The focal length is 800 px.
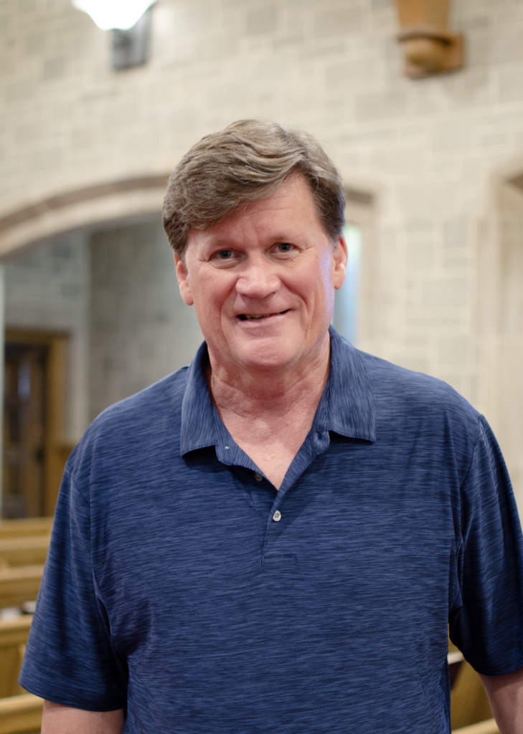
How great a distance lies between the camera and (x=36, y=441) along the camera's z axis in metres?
8.02

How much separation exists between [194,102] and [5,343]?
159 inches

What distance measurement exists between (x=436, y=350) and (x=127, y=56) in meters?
2.72

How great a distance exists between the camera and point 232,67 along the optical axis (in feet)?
15.0

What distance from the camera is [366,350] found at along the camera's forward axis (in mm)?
4145

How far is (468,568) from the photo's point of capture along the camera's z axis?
3.44 feet

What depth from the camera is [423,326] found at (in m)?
3.97

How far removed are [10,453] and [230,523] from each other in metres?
7.44

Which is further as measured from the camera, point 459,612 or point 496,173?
point 496,173

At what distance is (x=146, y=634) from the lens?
1025 mm

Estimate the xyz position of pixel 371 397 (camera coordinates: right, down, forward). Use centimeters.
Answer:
(15, 4, 109)

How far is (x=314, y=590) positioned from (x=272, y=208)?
47cm

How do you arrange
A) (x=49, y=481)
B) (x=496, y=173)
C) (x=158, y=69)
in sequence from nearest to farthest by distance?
(x=496, y=173) → (x=158, y=69) → (x=49, y=481)

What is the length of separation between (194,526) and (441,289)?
10.2 ft

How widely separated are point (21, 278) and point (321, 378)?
22.6 feet

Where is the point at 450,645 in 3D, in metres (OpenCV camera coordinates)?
(0.65, 0.97, 2.79)

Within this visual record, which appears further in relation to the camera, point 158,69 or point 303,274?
point 158,69

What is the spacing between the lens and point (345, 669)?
0.96 m

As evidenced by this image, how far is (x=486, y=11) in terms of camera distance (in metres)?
3.78

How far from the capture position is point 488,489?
41.7 inches

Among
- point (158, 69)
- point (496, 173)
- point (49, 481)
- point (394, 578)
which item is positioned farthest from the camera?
point (49, 481)

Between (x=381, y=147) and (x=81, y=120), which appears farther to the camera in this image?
(x=81, y=120)

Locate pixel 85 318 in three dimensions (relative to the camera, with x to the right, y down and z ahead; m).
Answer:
(-1.76, -0.48, 8.00)
